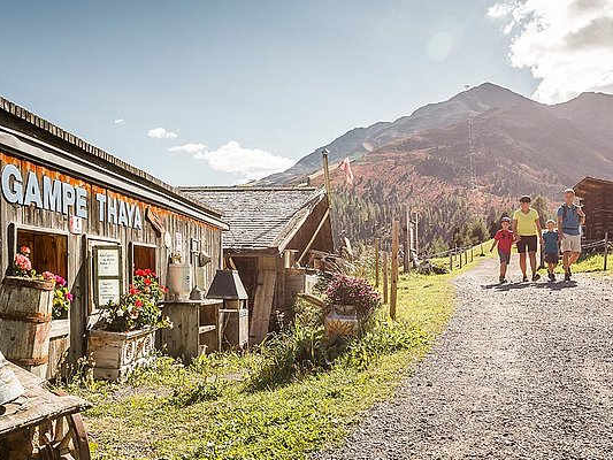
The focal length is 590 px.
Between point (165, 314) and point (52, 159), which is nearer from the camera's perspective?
point (52, 159)

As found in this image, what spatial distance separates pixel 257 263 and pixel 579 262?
43.2ft

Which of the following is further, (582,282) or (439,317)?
(582,282)

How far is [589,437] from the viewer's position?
4.56 m

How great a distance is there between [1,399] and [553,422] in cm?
413

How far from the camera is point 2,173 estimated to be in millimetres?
5838

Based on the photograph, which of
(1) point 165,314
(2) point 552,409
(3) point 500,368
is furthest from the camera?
(1) point 165,314

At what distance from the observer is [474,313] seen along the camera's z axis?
10.3m

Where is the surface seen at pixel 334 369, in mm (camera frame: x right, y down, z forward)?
(351, 1777, 7545)

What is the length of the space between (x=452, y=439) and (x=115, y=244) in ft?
18.2

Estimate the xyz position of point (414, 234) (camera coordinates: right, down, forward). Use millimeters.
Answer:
(6036, 227, 33160)

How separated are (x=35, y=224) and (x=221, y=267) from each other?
8.29 m

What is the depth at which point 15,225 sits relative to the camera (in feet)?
19.8

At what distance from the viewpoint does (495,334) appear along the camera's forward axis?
8445mm

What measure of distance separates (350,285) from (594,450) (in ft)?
17.5

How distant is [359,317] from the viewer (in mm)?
9099

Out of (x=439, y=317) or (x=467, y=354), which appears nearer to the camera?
(x=467, y=354)

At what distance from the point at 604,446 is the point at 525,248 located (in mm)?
9604

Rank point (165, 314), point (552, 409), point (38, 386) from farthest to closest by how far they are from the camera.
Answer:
point (165, 314)
point (552, 409)
point (38, 386)

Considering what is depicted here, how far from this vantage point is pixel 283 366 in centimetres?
826

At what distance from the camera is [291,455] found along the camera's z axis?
176 inches

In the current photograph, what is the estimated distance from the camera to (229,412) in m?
5.94

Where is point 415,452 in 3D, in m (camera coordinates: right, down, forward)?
(0.83, 1.68, 4.49)
